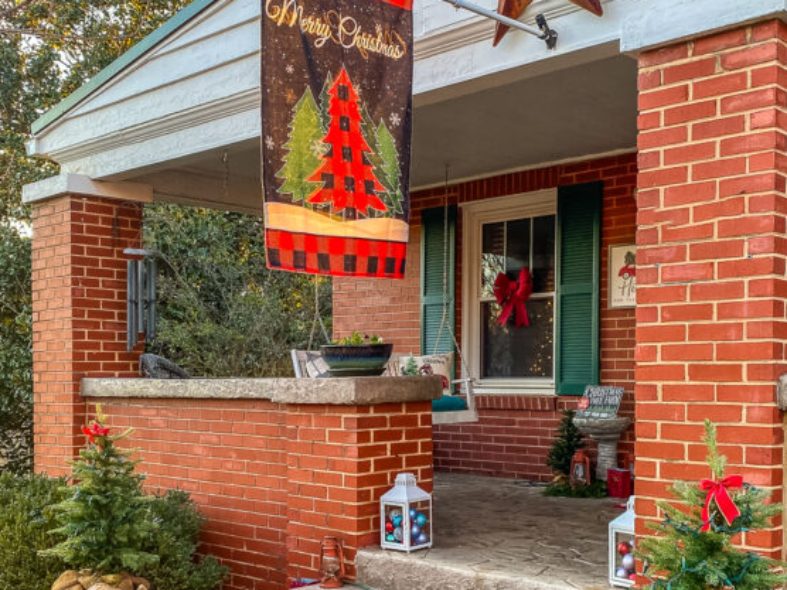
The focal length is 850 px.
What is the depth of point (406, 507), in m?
4.336
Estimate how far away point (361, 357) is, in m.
4.641
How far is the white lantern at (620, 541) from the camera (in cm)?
354.5
